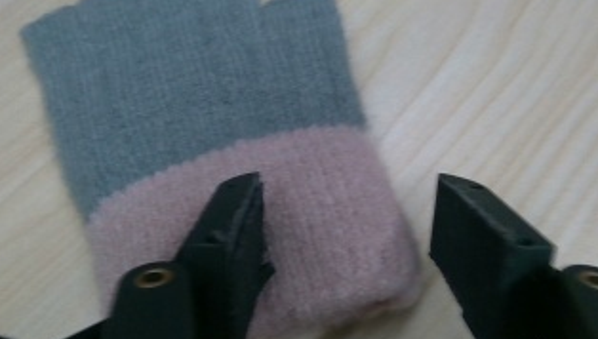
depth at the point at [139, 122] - 0.13 m
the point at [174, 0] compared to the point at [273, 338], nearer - the point at [273, 338]
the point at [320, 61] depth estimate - 0.14 m
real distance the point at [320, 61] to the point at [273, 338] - 0.09 m
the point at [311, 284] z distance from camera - 0.09 m
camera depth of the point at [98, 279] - 0.10 m
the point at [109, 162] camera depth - 0.12 m
